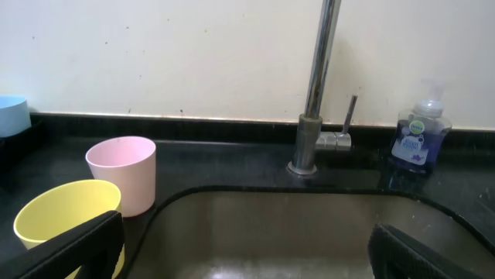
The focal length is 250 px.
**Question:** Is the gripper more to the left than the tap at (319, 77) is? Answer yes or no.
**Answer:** Yes

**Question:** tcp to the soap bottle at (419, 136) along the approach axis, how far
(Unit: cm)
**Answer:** 24.1 cm in the pointing direction.

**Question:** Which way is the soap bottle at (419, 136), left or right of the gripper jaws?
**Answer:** That's right.

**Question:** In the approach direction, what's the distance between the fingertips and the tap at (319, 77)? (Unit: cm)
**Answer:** Around 24.0 cm to go.

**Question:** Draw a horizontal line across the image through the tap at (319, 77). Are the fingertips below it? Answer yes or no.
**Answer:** Yes.

